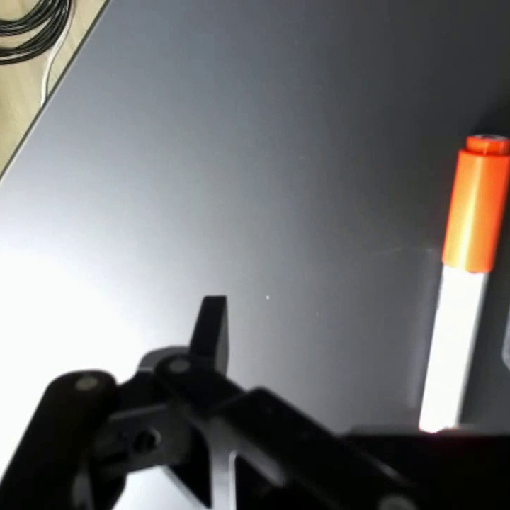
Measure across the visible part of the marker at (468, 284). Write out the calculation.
Real size ~ 1.7 cm
Edge pixels: (440, 279), (486, 287)
Size in pixels = sqrt((486 - 440)**2 + (287 - 279)**2) = 47 px
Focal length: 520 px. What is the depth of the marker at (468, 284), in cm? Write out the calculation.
Distance = focal length * real size / size in pixels = 520 * 1.7 / 47 = 18.8 cm
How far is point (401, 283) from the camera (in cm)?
21.9
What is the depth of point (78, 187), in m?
0.206
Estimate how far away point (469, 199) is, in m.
0.188
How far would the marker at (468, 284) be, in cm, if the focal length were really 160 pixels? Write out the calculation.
Distance = focal length * real size / size in pixels = 160 * 1.7 / 47 = 5.8 cm
